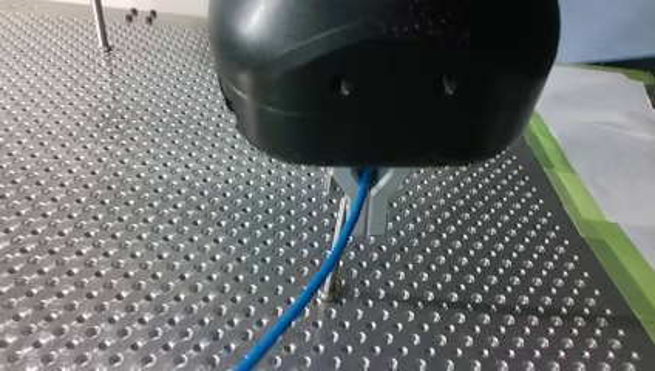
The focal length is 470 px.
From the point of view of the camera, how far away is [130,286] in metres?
0.344

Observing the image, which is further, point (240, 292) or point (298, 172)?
point (298, 172)

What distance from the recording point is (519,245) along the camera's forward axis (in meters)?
0.436

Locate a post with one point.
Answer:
(331, 286)

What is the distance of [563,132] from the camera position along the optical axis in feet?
2.061

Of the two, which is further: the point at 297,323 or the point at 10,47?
the point at 10,47

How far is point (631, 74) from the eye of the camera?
32.95 inches

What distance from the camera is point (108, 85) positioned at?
0.560 metres

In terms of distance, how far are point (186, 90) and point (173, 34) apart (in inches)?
6.78

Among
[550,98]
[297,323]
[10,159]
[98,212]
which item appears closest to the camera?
[297,323]

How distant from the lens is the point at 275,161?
0.486m

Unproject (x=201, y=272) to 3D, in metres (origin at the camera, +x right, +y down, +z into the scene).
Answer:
(-0.101, 0.056, 0.361)

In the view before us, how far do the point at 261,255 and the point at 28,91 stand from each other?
35.7cm

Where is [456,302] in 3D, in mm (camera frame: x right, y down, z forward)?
(98, 81, 372)

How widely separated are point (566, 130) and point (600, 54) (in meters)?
0.336

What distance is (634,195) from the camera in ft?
1.736

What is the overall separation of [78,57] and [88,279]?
15.00 inches

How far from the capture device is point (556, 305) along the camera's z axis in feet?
1.260
